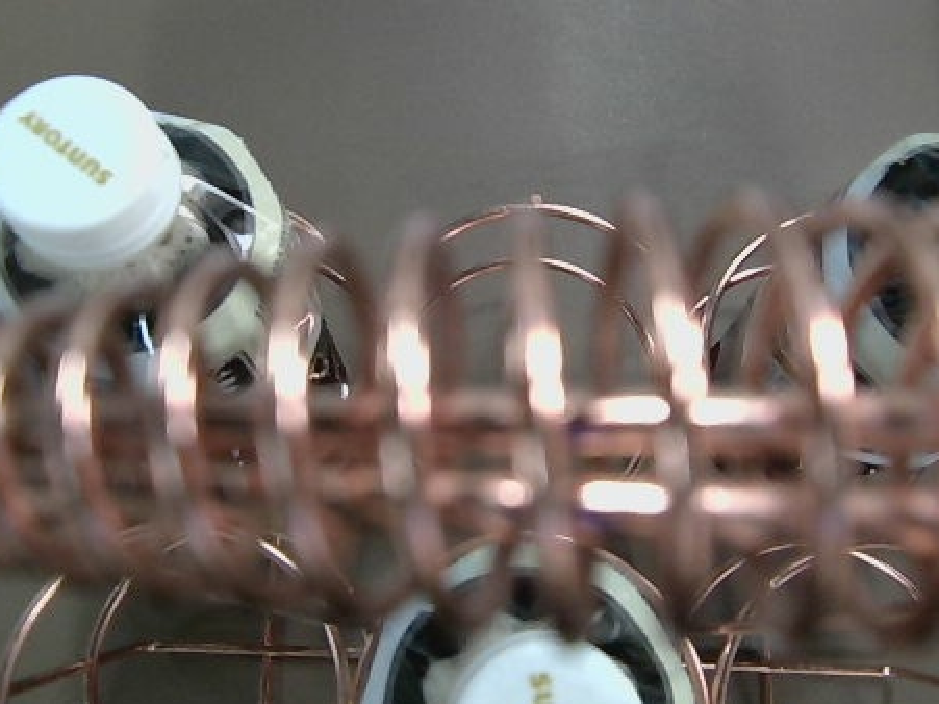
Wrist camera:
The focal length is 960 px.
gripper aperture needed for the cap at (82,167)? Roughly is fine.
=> Around 3 centimeters, I'd say.
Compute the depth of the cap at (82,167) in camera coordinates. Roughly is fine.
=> It's about 16 centimeters away.
